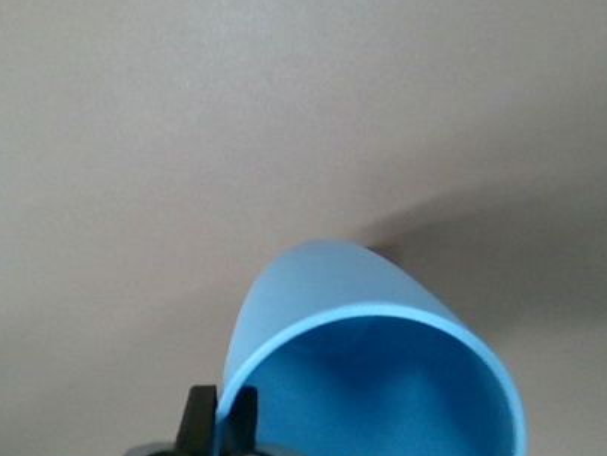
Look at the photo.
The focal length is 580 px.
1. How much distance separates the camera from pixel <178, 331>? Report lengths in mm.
387
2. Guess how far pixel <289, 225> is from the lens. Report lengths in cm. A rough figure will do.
36
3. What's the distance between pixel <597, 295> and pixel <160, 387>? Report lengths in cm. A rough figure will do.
28
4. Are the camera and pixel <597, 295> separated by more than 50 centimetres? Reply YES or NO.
NO
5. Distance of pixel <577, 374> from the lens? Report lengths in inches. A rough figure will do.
14
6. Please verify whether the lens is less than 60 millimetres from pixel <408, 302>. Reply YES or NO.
NO
